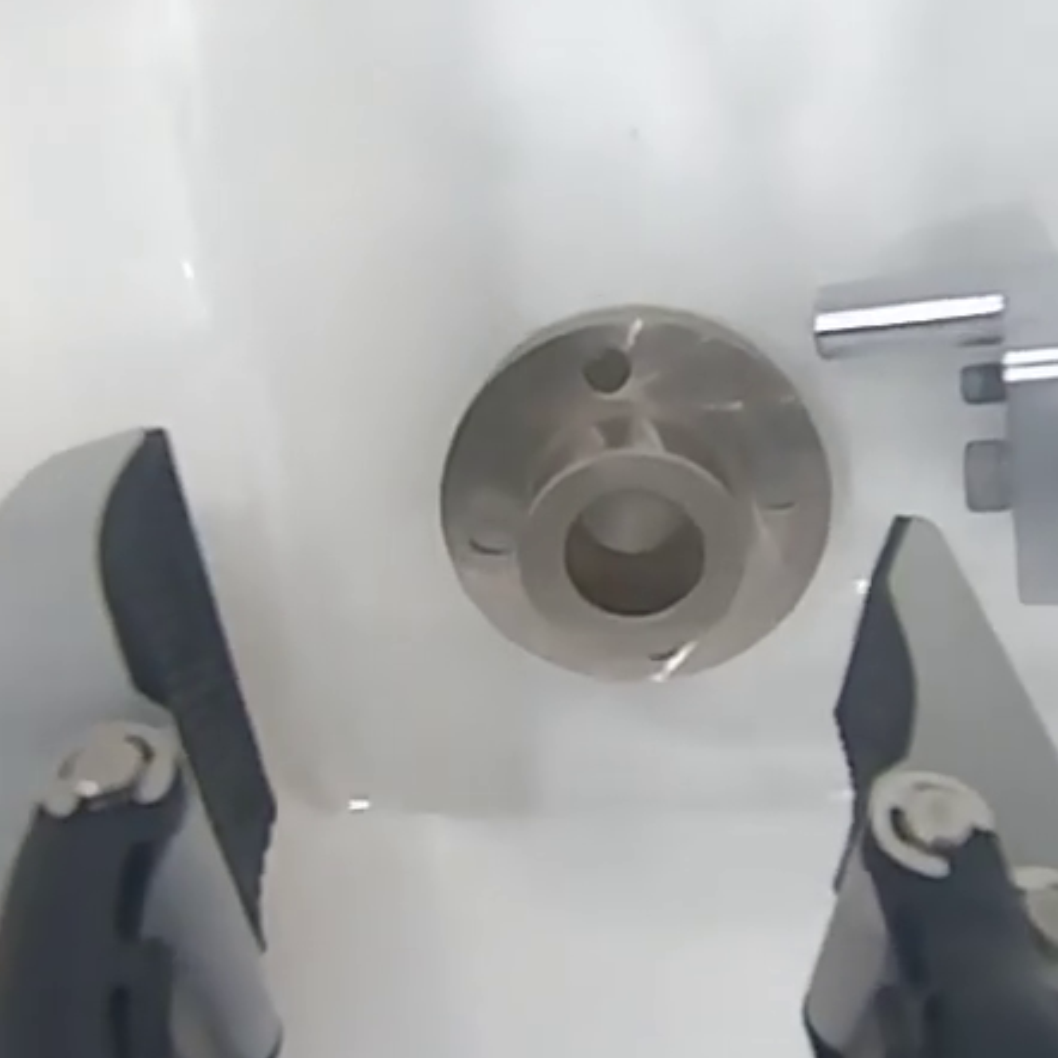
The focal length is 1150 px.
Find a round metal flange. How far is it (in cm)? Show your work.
Position in the image: (633, 503)
Edge pixels: (441, 493), (829, 493)
Size in pixels = 829 − 441 = 388 px
Physical size ≈ 5.2 cm
Depth = focal length × physical size / size in pixels = 1150 × 5.2 / 388 = 15.4 cm
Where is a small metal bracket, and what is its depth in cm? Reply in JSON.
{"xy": [1056, 372], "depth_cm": 13.8}
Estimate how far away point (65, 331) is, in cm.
15.9
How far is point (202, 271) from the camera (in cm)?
15.8
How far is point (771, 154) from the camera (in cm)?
14.6
